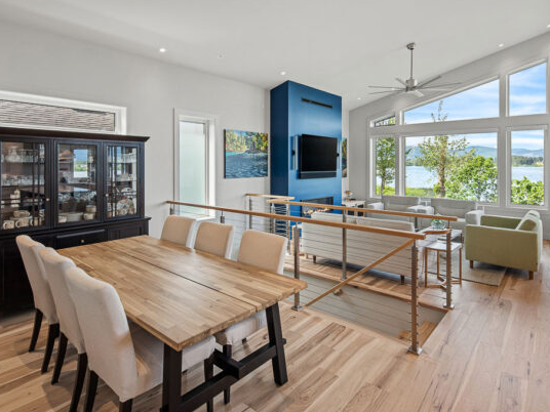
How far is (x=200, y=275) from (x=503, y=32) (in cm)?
692

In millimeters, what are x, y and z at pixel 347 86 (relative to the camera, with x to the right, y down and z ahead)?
(1574, -2591, 7527)

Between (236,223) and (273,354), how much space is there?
4.33 m

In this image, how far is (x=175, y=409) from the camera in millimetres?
1574

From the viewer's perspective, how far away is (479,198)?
755cm

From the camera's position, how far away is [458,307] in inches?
134

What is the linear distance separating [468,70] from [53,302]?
27.7ft

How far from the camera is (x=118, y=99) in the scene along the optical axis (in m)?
4.58

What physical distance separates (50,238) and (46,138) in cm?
98

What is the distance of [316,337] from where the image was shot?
2695mm

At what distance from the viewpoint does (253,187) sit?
658 cm

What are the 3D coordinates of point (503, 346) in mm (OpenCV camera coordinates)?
(1764, 1090, 2605)

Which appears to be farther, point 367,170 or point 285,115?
point 367,170

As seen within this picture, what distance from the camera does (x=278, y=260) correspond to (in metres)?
2.32

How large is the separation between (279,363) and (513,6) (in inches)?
244

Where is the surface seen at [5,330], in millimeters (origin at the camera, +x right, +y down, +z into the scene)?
(-2324, 1079, 3072)

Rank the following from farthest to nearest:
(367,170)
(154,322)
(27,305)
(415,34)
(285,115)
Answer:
(367,170) > (285,115) > (415,34) > (27,305) > (154,322)

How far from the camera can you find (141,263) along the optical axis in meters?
2.47

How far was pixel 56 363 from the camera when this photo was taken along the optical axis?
221 cm

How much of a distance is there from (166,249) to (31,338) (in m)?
1.29

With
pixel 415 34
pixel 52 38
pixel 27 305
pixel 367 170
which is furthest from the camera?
pixel 367 170

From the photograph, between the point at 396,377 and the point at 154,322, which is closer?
the point at 154,322

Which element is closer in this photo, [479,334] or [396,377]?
[396,377]
